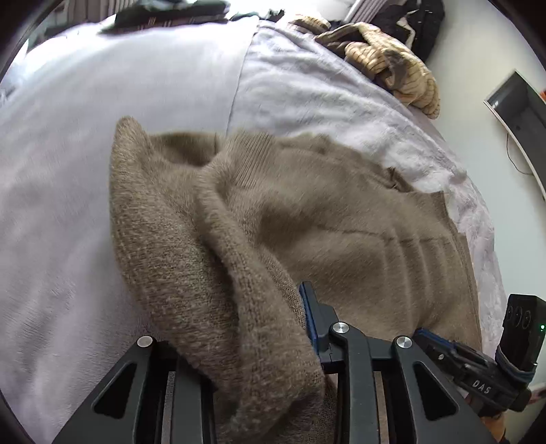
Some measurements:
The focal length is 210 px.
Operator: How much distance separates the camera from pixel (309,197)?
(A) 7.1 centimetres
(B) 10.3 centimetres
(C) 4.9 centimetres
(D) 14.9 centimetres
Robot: D
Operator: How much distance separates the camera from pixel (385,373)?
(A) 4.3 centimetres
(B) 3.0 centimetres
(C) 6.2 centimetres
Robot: C
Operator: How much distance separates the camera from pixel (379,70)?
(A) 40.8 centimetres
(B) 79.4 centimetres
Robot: A
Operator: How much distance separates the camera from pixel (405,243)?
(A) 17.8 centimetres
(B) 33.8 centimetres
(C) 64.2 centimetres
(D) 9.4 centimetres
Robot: A
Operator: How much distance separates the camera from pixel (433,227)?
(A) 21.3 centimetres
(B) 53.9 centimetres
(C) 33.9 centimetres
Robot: A
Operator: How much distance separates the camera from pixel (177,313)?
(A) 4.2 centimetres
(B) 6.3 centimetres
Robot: B
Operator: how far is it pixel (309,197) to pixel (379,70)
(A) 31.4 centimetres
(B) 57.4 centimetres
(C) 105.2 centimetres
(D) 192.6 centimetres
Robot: B
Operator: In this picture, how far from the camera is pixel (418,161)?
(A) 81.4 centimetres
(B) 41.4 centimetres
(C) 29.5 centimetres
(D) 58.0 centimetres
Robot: C
